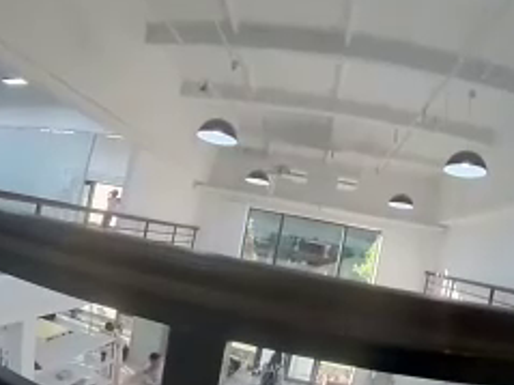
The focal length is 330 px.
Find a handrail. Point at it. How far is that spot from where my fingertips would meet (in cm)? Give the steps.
Where the fingertips would meet: pixel (291, 384), depth ~ 11.0 cm
Handrail: pixel (231, 297), depth ~ 26.4 cm
Forward = object depth - fingertip depth = 26.4 - 11.0 = 15.4 cm
Right of the fingertips ~ -3.9 cm
Down from the fingertips ~ -0.1 cm
Distance = sqrt(forward**2 + right**2 + down**2) = sqrt(15.4**2 + (-3.9)**2 + (-0.1)**2) = 15.9 cm
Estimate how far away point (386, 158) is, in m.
5.648
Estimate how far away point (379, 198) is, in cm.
643.0
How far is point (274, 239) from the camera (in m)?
6.756
